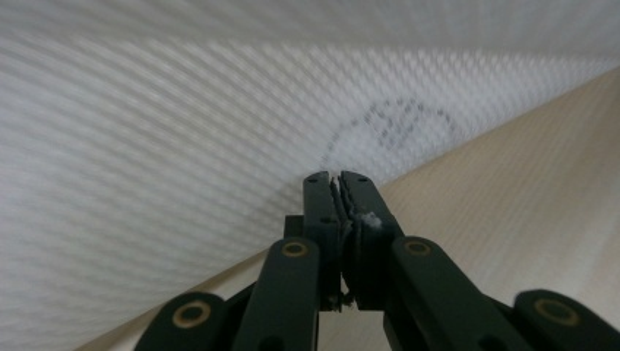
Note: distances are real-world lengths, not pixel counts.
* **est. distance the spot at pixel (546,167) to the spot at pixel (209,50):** 14 centimeters
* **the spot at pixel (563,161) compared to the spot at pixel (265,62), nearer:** The spot at pixel (265,62)
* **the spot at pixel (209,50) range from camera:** 8 centimeters
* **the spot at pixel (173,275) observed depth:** 9 centimeters
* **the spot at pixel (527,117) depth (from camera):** 13 centimeters
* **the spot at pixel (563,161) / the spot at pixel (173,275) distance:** 16 centimeters
